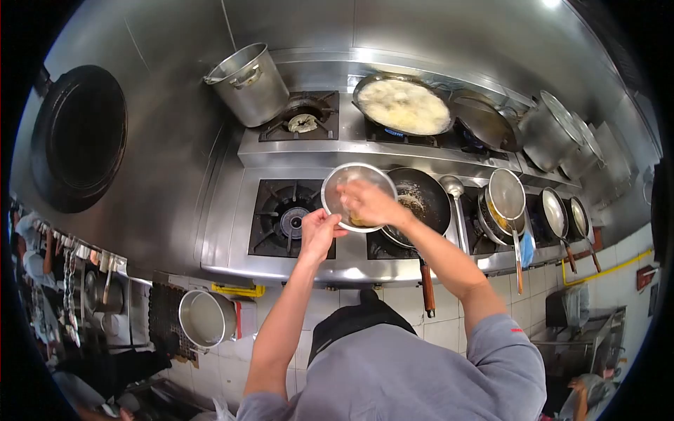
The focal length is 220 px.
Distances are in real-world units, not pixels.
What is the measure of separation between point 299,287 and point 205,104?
0.761m

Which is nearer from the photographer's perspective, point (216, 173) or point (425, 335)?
point (216, 173)

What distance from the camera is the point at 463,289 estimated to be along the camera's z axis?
34.9cm

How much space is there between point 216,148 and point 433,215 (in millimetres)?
884

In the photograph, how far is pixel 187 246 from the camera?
0.602m

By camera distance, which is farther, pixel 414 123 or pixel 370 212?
pixel 414 123

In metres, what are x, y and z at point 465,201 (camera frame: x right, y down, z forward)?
(0.549, -0.044, 0.827)

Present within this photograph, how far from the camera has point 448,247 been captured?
363 mm

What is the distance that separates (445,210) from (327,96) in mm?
654

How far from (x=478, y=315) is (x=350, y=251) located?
0.495 m

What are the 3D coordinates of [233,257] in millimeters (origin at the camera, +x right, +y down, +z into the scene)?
(-372, 159, 679)

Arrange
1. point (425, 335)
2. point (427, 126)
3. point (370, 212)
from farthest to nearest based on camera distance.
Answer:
point (425, 335)
point (427, 126)
point (370, 212)

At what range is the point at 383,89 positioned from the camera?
75.3cm

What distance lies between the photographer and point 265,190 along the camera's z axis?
785 millimetres

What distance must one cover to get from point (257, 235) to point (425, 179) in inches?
25.17

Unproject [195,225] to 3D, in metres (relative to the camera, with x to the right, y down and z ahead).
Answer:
(-0.510, 0.048, 0.638)

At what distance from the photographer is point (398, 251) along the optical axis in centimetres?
69.4

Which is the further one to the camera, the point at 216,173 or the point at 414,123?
the point at 216,173

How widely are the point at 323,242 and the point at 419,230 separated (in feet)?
0.612

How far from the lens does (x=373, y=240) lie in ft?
2.316

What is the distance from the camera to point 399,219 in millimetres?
415

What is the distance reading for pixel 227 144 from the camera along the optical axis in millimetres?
818

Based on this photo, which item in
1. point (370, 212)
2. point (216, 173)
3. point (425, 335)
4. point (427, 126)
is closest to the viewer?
point (370, 212)
